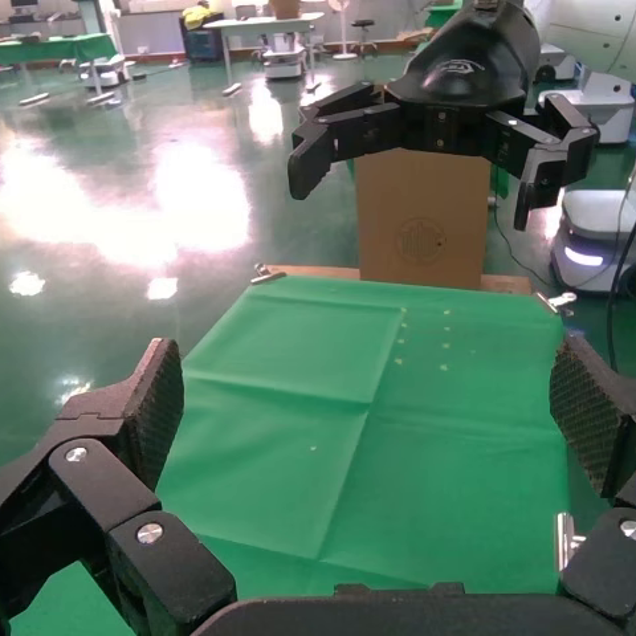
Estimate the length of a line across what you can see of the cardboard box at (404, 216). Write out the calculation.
True size ≈ 41.3 cm
Edges: (358, 213), (486, 223)
Size in the image = sqrt((486 - 358)^2 + (223 - 213)^2) = 128 px
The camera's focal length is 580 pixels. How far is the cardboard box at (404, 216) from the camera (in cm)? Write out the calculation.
Depth = focal length * true size / size in the image = 580 * 41.3 / 128 = 187.1 cm
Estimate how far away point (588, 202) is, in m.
2.393
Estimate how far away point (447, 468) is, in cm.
75.3
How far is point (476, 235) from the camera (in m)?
1.870
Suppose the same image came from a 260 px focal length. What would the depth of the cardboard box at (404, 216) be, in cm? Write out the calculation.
Depth = focal length * true size / size in the image = 260 * 41.3 / 128 = 83.9 cm
